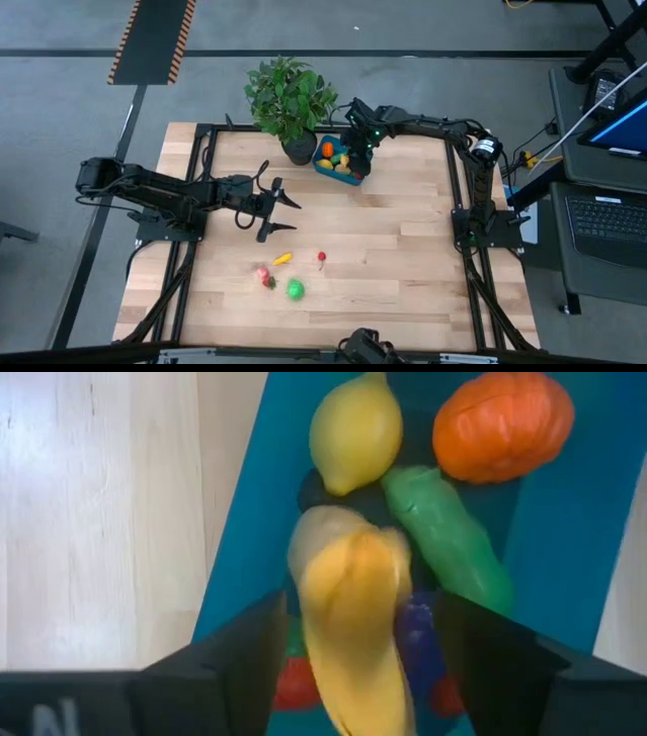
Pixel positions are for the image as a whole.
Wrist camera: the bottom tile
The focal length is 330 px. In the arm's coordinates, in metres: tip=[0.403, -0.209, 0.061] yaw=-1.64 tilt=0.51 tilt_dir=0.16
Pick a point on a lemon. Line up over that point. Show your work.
Lemon: at (356, 433)
Going straight down, the gripper lands at: (353, 607)
Error right in the picture ≈ 0.001 m
Error up in the picture ≈ 0.072 m
Picture right, in the arm's axes = (cos(yaw), sin(yaw)) = (cos(-1.64), sin(-1.64)) = (-0.069, -0.998)
Picture up, in the arm's axes = (-sin(yaw), cos(yaw)) = (0.998, -0.069)
Move = error right × picture right + error up × picture up = 0.001 × (-0.069, -0.998) + 0.072 × (0.998, -0.069) = (0.072, -0.006) m
New position = tip + move = (0.403, -0.209) + (0.072, -0.006) = (0.475, -0.215) m
Distance to move = √(0.072² + (-0.006)²) = 0.072 m
Lined up to begin with (within 0.02 m)? 0.072 ≥ 0.02, so no
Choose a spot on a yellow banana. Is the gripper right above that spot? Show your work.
Yellow banana: at (353, 615)
Going straight down, the gripper lands at: (353, 607)
Error right in the picture ≈ 0.000 m
Error up in the picture ≈ -0.002 m
Picture right, in the arm's axes = (cos(yaw), sin(yaw)) = (cos(-1.64), sin(-1.64)) = (-0.069, -0.998)
Picture up, in the arm's axes = (-sin(yaw), cos(yaw)) = (0.998, -0.069)
Move = error right × picture right + error up × picture up = 0.000 × (-0.069, -0.998) + (-0.002) × (0.998, -0.069) = (-0.002, 0.000) m
New position = tip + move = (0.403, -0.209) + (-0.002, 0.000) = (0.401, -0.209) m
Distance to move = √((-0.002)² + 0.000²) = 0.002 m
Lined up (within 0.02 m)? 0.002 < 0.02, so yes
